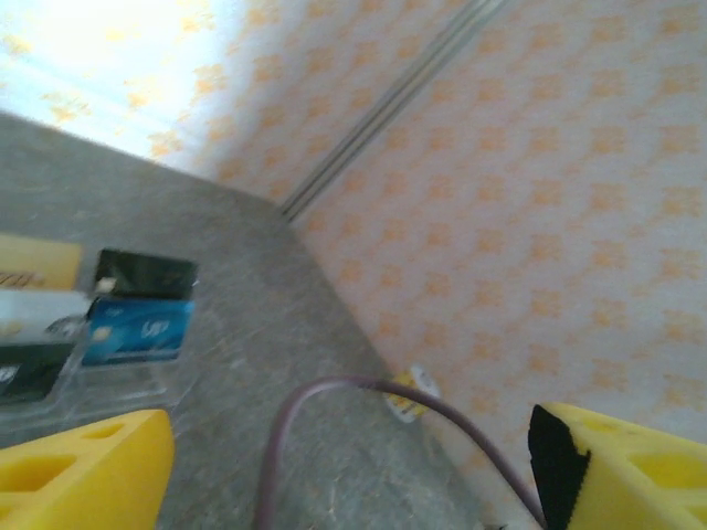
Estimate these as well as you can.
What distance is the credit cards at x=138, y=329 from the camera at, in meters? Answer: Roughly 0.338 m
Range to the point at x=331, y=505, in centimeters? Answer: Roughly 46.2 cm
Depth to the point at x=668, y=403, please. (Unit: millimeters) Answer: Roughly 628 mm
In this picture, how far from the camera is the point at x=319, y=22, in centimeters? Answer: Roughly 66.2 cm
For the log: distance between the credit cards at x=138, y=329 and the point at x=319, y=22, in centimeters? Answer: Roughly 54.6 cm
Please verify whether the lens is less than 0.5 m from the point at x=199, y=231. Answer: No
